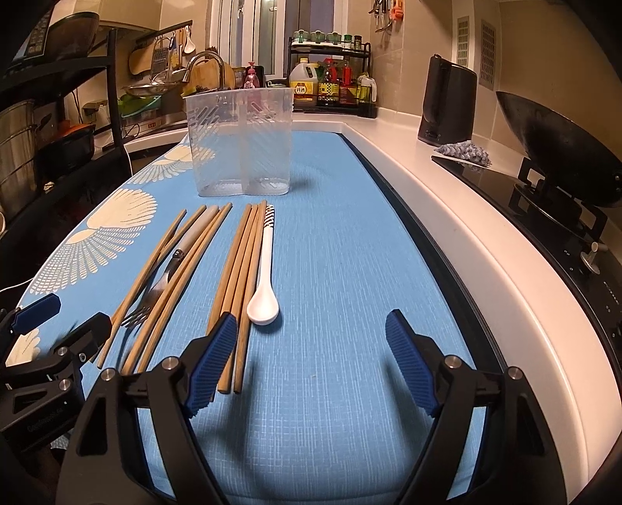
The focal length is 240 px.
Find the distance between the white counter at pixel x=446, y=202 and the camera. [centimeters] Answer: 21.4 centimeters
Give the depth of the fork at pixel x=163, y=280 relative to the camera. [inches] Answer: 7.2 inches
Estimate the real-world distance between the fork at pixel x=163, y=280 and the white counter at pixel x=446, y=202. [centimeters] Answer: 28.5 centimeters
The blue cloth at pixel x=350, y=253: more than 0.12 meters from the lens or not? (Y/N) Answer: Y
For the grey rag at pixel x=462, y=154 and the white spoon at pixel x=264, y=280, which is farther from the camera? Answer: the grey rag
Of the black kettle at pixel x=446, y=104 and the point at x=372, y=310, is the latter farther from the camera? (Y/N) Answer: N
